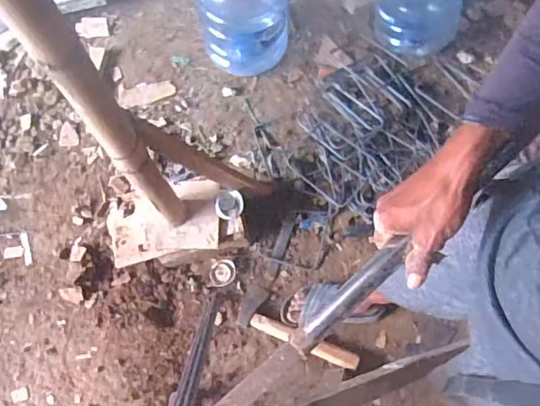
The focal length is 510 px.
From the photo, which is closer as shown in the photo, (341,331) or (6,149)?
(341,331)

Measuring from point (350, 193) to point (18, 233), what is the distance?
1.048 metres

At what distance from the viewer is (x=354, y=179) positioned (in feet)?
5.365

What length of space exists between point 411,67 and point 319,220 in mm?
736

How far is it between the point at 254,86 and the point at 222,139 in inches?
9.39

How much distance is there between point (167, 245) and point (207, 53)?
77.5 centimetres

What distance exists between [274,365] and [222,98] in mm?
918

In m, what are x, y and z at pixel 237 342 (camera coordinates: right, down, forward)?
(-0.090, 0.388, 1.421)

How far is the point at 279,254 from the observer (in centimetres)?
156.5

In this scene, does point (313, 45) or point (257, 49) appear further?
point (313, 45)

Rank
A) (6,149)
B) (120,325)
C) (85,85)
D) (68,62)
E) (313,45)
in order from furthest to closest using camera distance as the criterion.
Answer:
1. (313,45)
2. (6,149)
3. (120,325)
4. (85,85)
5. (68,62)

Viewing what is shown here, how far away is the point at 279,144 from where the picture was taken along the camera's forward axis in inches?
67.39

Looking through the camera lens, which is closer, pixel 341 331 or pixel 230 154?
pixel 341 331

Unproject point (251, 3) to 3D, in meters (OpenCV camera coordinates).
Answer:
(-0.056, -0.605, 1.555)

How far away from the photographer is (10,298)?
1.490 meters

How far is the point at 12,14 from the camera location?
2.071 ft

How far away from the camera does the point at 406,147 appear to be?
66.34 inches

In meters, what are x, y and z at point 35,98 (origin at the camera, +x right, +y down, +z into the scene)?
(-0.849, -0.377, 1.851)

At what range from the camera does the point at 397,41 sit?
68.69 inches

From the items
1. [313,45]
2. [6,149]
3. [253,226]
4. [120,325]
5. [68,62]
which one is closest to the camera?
[68,62]

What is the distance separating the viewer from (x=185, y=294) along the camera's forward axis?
58.06 inches

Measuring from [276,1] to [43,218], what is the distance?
3.293 feet

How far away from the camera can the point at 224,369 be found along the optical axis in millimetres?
1379
